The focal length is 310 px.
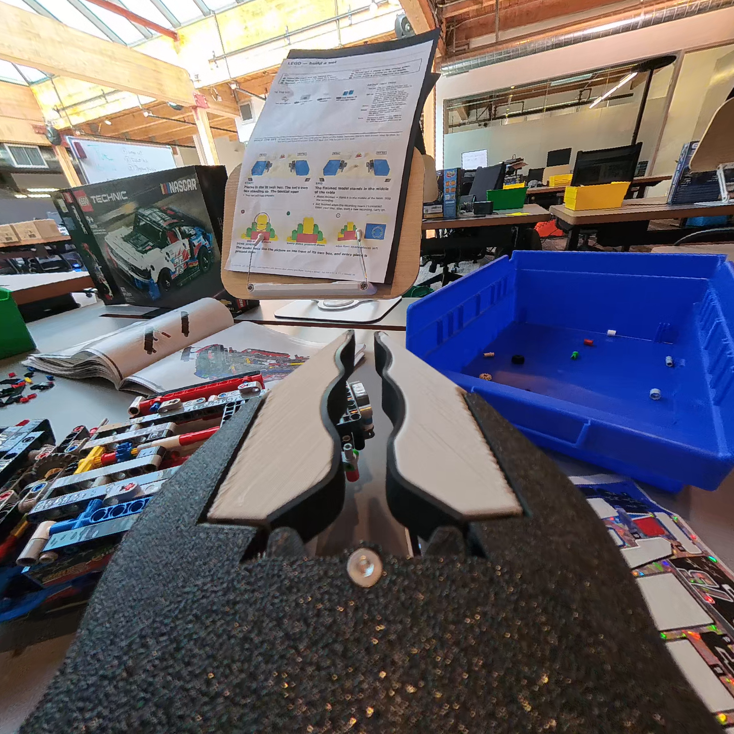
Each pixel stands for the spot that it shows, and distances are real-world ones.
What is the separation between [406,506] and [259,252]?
0.536 meters

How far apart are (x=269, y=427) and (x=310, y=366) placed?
31 millimetres

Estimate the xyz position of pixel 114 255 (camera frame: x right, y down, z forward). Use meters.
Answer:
(-0.576, -0.257, 0.720)

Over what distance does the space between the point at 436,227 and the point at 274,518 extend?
5.445 feet

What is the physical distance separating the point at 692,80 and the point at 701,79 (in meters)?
0.102

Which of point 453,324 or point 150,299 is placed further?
point 150,299

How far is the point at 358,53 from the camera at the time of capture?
21.76 inches

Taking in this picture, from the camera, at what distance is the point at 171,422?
0.221 metres

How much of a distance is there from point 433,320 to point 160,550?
0.900 feet

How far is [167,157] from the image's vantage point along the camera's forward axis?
307.0 cm

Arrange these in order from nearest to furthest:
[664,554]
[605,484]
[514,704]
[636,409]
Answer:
[514,704], [664,554], [605,484], [636,409]

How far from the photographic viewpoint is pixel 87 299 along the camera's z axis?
93.2 centimetres

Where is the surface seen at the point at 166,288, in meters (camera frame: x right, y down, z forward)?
(-0.451, -0.178, 0.708)

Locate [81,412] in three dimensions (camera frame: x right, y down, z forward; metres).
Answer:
(-0.327, 0.051, 0.362)

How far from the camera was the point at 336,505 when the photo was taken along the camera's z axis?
0.251ft

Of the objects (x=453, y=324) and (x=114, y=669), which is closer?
(x=114, y=669)

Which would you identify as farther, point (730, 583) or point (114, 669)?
point (730, 583)

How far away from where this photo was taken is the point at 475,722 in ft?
0.123

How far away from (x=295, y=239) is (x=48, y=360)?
1.310 ft

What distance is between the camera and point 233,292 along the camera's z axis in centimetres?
53.8

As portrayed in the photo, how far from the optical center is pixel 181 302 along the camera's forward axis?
0.709 m

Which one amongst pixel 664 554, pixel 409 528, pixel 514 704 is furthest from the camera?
pixel 664 554

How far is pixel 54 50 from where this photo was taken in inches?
161.75
